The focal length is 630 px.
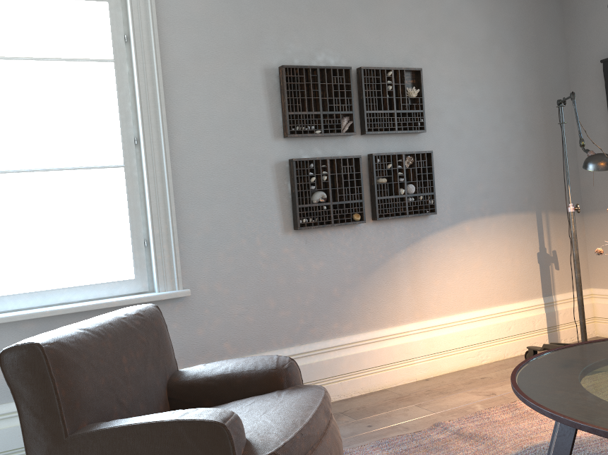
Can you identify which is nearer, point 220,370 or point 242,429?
point 242,429

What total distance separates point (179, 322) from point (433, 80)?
2301 mm

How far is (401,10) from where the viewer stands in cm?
408

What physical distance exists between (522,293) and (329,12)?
93.0 inches

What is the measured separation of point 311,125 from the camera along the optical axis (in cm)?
370

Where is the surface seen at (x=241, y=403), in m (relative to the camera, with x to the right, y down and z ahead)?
(-0.23, 0.66, 2.34)

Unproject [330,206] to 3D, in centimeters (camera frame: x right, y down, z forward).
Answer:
(15, -13, 372)

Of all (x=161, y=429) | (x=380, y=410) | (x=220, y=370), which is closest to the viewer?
(x=161, y=429)

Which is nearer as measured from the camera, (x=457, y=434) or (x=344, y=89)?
(x=457, y=434)

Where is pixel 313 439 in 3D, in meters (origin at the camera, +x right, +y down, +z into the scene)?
(0.03, 0.67, 1.98)

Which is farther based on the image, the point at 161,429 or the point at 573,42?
the point at 573,42

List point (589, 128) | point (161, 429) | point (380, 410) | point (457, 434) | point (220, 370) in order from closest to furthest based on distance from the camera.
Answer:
point (161, 429) → point (220, 370) → point (457, 434) → point (380, 410) → point (589, 128)

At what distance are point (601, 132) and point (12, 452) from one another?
4277mm

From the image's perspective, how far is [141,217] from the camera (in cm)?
330

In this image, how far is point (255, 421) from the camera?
2052 millimetres

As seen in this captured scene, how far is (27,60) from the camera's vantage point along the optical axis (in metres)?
3.07

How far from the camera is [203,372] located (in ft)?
8.22

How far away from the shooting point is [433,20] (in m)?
4.21

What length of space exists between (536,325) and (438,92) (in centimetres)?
178

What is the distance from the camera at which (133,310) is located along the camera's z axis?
2478 millimetres

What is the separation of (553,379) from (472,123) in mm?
2584

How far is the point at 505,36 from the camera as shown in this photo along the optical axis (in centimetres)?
450

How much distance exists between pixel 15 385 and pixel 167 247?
4.71 feet
